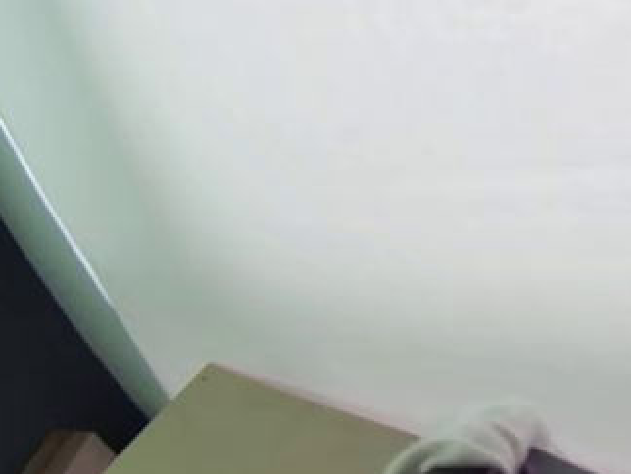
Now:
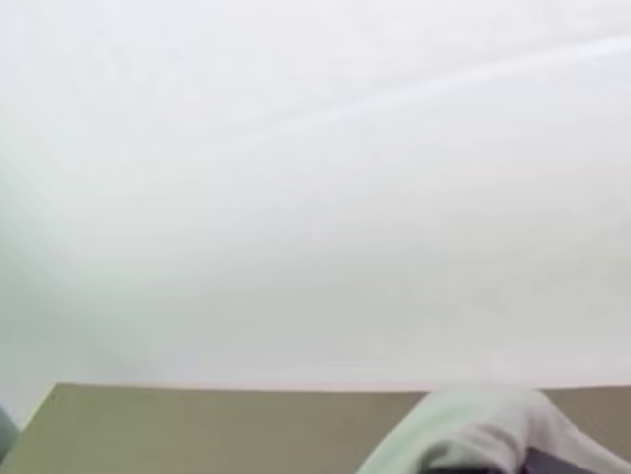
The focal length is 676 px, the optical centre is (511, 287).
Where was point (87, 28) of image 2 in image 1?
[288, 53]
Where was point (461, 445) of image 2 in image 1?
on the gripper
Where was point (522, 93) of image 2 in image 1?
out of view
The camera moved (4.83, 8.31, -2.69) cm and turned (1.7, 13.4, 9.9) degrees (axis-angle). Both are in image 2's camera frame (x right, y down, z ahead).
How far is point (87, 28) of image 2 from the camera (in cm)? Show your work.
Same point in image 1: (288, 53)
Lens distortion: too large to triangulate
Depth ≈ 40.4 cm
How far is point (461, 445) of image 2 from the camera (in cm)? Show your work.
Same point in image 1: it moves with the camera, so can't triangulate
Depth ≈ 9.7 cm
